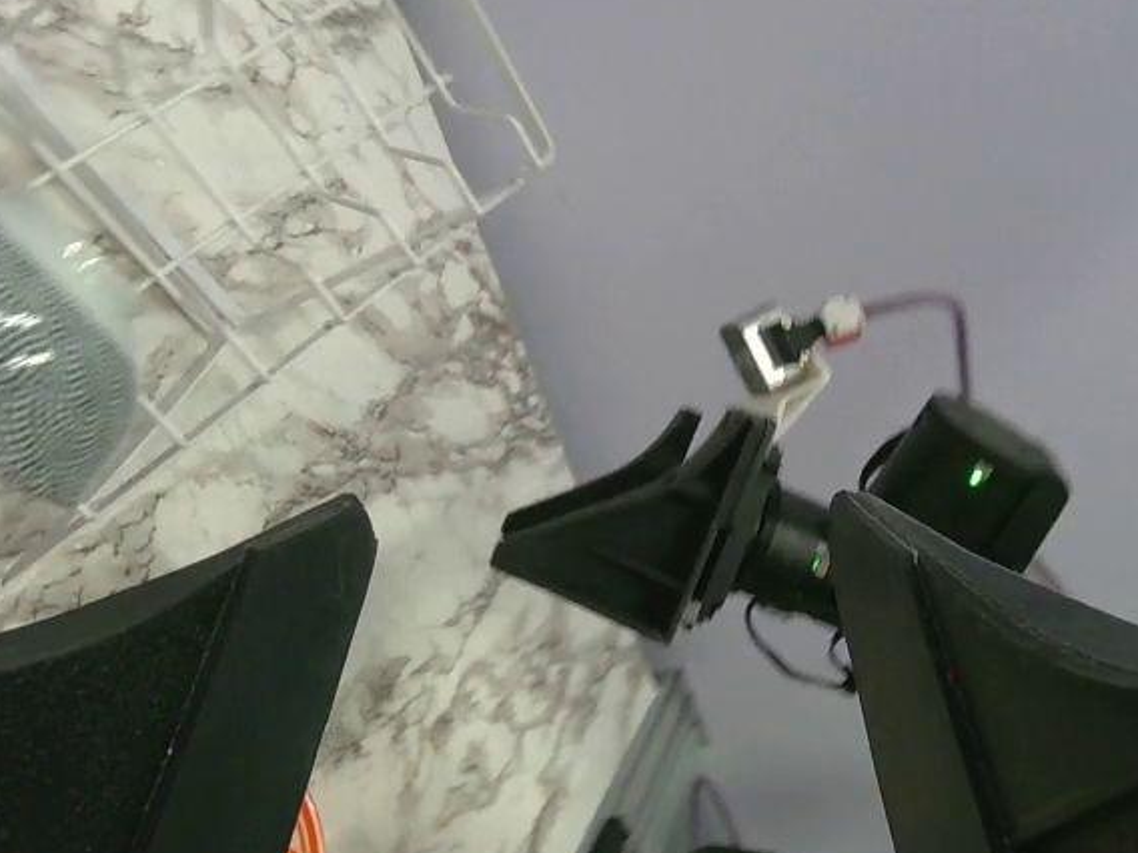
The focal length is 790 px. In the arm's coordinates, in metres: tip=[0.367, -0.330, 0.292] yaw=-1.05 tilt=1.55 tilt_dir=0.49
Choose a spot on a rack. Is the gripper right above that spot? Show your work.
Rack: pixel (163, 53)
Where the gripper would land: left of the image
Gap right in the image ≈ -0.055 m (as if seen from straight overhead; perspective puts the point's pixel right of the landing spot)
Gap up in the image ≈ 0.338 m
Image right, in the arm's axes = (cos(yaw), sin(yaw)) = (cos(-1.05), sin(-1.05)) = (0.498, -0.867)
Image up, in the arm's axes = (-sin(yaw), cos(yaw)) = (0.867, 0.498)
Move = gap right · image right + gap up · image up = -0.055 · (0.498, -0.867) + 0.338 · (0.867, 0.498) = (0.266, 0.216) m
Target = tip + move = (0.367, -0.330) + (0.266, 0.216) = (0.633, -0.114) m
Length of the move = √(0.266² + 0.216²) = 0.343 m
Lined up (within 0.02 m)? 0.343 ≥ 0.02, so no
